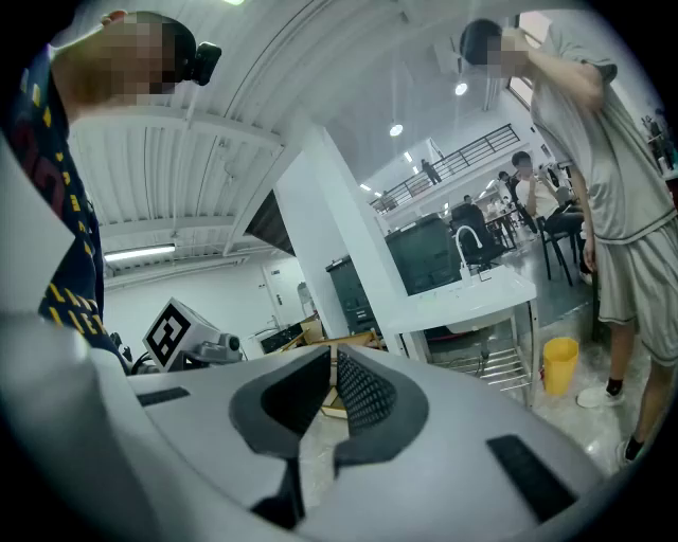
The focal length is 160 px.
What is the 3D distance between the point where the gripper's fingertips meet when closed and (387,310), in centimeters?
104.5

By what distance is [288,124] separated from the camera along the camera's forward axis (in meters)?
1.326

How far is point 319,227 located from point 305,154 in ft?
2.644

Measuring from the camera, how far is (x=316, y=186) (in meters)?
1.720

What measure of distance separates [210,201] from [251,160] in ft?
3.152

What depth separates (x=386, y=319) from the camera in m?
1.080

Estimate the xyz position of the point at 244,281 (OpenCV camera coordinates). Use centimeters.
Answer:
(-261.3, 32.3, 401.6)

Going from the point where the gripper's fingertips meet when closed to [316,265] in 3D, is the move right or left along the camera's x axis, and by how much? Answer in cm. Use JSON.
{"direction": "left", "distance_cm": 26.8}

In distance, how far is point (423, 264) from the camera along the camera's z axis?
1.198m

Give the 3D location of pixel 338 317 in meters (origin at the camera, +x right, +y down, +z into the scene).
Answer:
(-0.010, 0.573, 1.870)

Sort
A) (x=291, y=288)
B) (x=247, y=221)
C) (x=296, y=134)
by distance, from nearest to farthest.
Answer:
1. (x=296, y=134)
2. (x=247, y=221)
3. (x=291, y=288)

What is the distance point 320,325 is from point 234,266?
11.409 feet

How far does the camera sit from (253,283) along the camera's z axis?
4159 millimetres

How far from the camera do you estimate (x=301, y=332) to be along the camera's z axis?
5.876 feet

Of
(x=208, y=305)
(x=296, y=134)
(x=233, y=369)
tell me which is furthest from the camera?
(x=208, y=305)

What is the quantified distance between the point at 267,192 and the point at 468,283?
2.478 meters

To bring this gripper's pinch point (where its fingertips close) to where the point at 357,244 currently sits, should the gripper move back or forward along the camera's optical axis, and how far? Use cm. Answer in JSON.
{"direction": "forward", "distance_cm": 101.4}

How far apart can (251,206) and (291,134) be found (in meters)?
1.258

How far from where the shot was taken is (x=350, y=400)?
0.087 m

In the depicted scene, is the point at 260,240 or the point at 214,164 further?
the point at 260,240

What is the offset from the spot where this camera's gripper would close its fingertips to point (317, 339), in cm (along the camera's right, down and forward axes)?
(-25.5, 78.1, 169.8)

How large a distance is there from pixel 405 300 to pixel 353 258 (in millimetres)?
489

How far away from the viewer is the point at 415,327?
698 mm

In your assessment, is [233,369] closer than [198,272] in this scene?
Yes

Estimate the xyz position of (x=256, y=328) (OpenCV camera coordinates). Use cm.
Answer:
(-220.4, 159.2, 386.4)

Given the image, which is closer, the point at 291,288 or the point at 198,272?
the point at 198,272

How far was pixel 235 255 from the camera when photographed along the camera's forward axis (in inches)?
137.98
